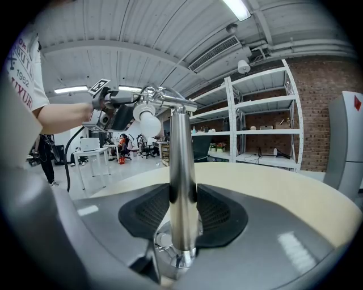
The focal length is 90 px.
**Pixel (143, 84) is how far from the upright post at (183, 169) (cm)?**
Roughly 336.0 centimetres

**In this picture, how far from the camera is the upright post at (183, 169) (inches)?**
Roughly 3.8 inches

